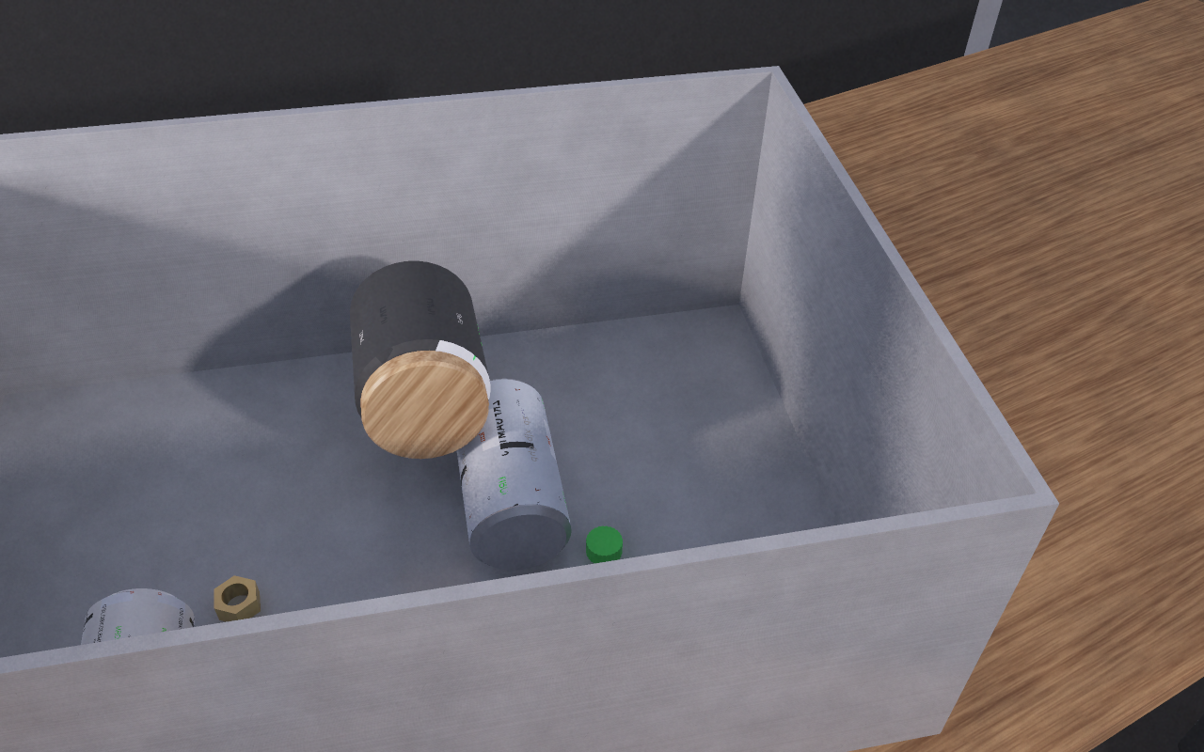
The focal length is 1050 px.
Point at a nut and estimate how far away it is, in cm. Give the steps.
Pixel: (235, 590)
Edges: (214, 601), (259, 594)
Apparent size = √((259 − 214)² + (601 − 594)²) = 46 px
Physical size ≈ 2.9 cm
Distance from the camera = focal length × physical size / apparent size = 1050 × 2.9 / 46 = 66.2 cm
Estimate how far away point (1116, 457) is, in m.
0.783
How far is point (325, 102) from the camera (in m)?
1.208
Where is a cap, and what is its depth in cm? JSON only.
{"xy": [604, 544], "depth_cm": 70.1}
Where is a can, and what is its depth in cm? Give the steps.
Pixel: (514, 482)
Edges: (461, 480), (557, 467)
Apparent size = √((557 − 461)² + (480 − 467)²) = 97 px
Physical size ≈ 6.3 cm
Distance from the camera = focal length × physical size / apparent size = 1050 × 6.3 / 97 = 68.2 cm
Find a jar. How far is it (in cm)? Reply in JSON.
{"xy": [418, 361], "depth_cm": 64.4}
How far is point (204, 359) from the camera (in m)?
0.821
